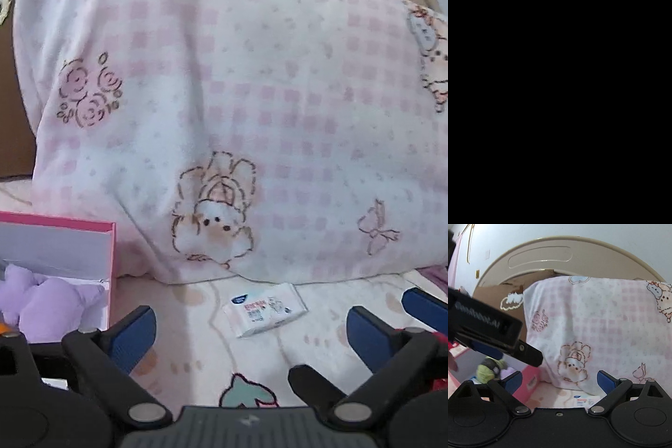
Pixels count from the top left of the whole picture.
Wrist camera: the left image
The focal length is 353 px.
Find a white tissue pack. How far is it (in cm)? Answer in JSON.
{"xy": [264, 309], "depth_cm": 39.3}
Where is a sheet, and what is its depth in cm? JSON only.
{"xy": [196, 353], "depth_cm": 35.9}
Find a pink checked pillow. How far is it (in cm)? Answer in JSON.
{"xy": [267, 117], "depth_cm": 35.7}
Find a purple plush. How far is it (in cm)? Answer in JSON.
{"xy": [48, 303], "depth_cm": 30.1}
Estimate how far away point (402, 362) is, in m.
0.085
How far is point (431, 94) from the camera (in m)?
0.387
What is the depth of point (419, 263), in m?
0.493
